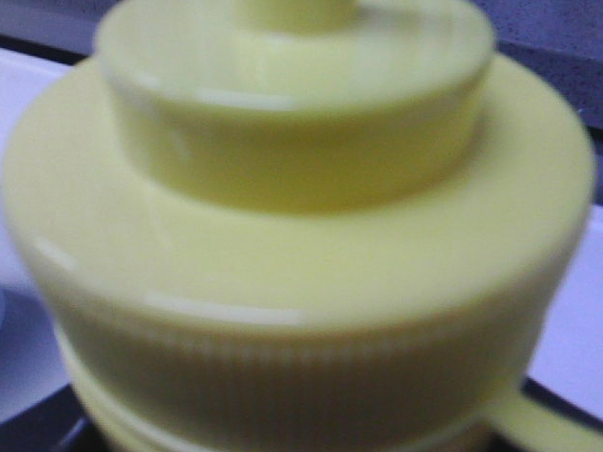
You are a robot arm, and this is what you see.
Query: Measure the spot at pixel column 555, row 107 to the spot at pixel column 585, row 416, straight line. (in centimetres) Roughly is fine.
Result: It comes to 10 cm.
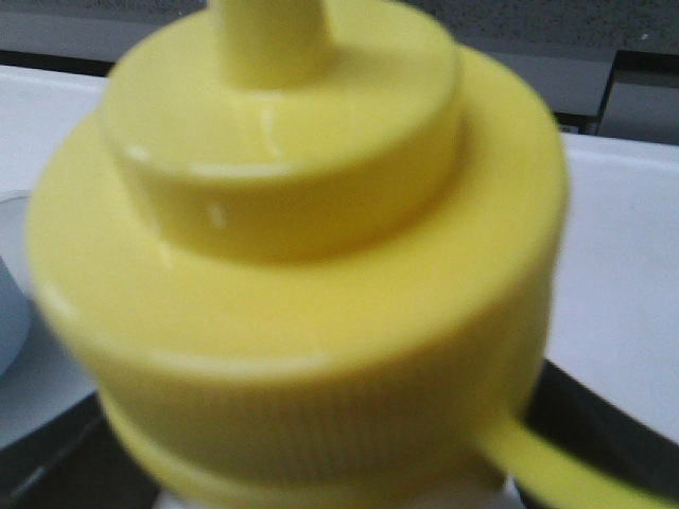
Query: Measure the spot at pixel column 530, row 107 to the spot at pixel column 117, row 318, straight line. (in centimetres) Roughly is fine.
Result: It comes to 6 cm.
